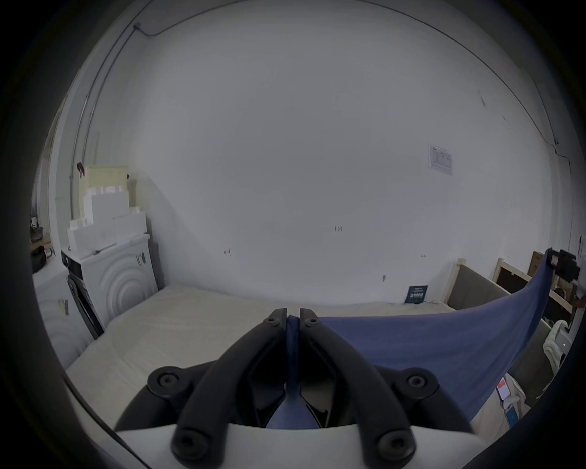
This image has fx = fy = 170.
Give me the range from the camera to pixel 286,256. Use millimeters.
About 980 mm from the camera.
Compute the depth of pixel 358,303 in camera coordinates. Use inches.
It's about 39.5 in away.
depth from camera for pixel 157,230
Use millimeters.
Around 1028 mm.
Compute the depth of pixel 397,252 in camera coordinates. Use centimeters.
Somewhere near 92.7 cm.
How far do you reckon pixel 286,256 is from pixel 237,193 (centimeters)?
It's about 45.0 cm.
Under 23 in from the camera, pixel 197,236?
nope
